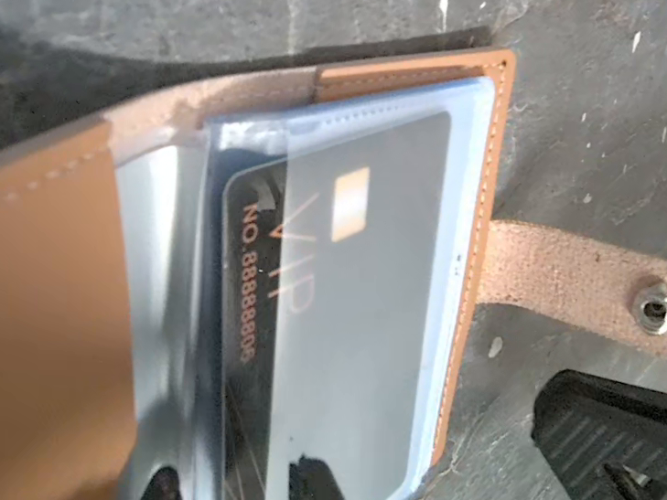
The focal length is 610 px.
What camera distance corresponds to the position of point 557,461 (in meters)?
0.174

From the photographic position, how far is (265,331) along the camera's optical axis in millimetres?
99

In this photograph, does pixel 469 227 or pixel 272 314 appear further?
pixel 469 227

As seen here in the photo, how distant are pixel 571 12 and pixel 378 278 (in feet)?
0.304

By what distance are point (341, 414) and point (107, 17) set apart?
0.082 meters

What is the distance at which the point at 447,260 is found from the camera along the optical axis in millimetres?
136

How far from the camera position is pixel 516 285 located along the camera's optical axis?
0.534 ft

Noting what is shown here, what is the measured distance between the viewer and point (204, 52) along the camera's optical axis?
0.085 m

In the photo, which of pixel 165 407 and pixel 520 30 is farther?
pixel 520 30

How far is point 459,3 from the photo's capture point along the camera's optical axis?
4.95 inches

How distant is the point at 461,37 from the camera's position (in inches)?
5.14

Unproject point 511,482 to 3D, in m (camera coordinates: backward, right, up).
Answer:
(-0.246, 0.061, -0.075)

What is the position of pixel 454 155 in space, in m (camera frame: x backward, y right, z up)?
(-0.125, 0.023, 0.018)

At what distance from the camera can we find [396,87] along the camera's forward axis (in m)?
0.116

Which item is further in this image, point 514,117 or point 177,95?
point 514,117

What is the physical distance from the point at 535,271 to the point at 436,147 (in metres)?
0.055

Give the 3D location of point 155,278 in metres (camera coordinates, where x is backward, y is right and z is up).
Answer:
(-0.085, -0.026, -0.003)

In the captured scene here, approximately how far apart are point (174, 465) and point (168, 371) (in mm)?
16

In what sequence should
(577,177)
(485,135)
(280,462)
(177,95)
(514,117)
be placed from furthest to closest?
(577,177), (514,117), (485,135), (280,462), (177,95)

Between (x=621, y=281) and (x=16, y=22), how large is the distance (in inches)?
5.34

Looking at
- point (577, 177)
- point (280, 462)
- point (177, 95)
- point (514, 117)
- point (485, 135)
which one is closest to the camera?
point (177, 95)

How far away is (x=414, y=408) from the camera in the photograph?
5.76 inches

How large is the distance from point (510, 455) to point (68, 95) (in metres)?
0.207
